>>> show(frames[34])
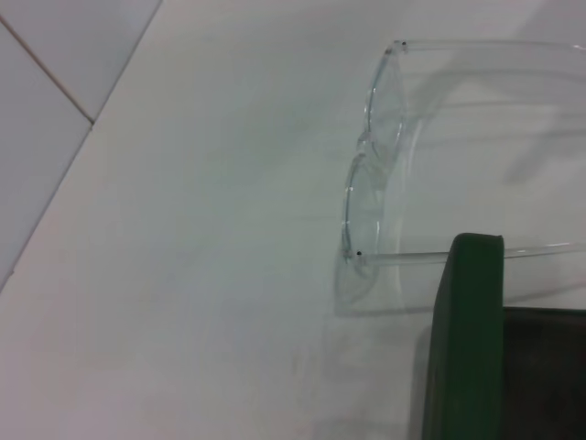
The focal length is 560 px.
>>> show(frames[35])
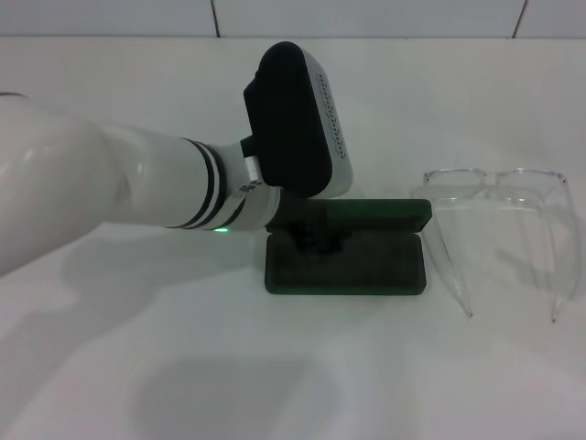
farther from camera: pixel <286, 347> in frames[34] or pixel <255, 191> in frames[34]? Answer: Pixel <255, 191> in frames[34] is more distant.
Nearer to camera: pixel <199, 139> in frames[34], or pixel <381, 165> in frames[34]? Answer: That would be pixel <381, 165> in frames[34].
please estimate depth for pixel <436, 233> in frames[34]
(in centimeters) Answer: Its depth is about 29.5 centimeters.
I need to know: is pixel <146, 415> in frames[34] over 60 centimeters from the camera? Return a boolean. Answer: false
